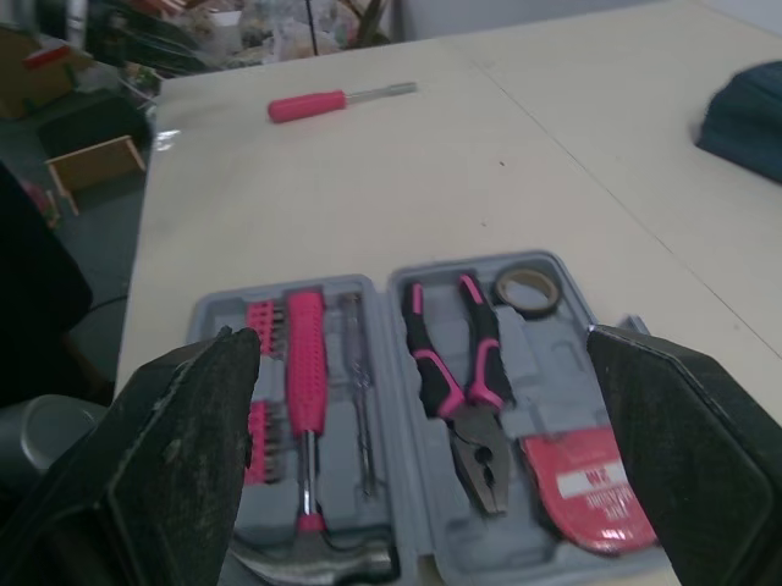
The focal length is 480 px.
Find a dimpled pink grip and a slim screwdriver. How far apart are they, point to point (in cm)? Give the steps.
Dimpled pink grip: at (306, 391), depth ≈ 25.8 cm
Slim screwdriver: at (302, 106), depth ≈ 53.4 cm
Gap across the image ≈ 27.1 cm
Depth gap = 53.4 − 25.8 = 27.6 cm
Distance = √(gap across the image² + depth gap²) = √(27.1² + 27.6²) = 38.7 cm
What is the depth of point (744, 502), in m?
0.057
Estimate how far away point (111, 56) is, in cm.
45.2
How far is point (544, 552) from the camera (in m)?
0.213
